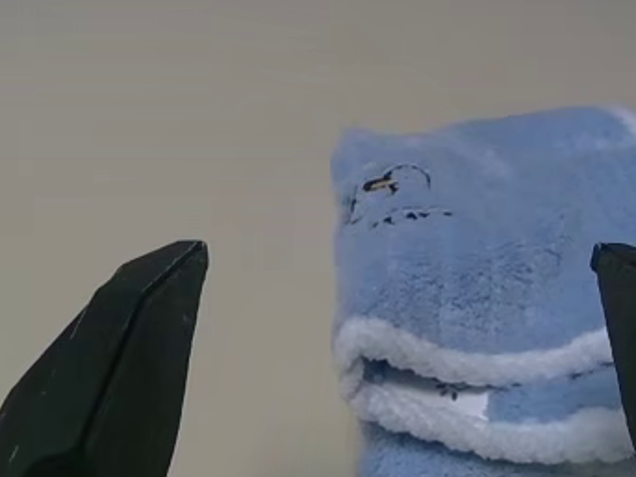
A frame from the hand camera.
- Determine whether the folded blue cloth at 536,316 is located at a distance greater than 90 mm from the camera. Return a boolean.
= true
- Looking at this photo, what's the depth of pixel 75,422 (mm)? Digits only.
= 81
- Is pixel 151,188 farther from the camera than pixel 523,418, or is it the other way around?
= pixel 151,188
- Pixel 368,64 and pixel 340,435: which is further from the camera?
= pixel 368,64
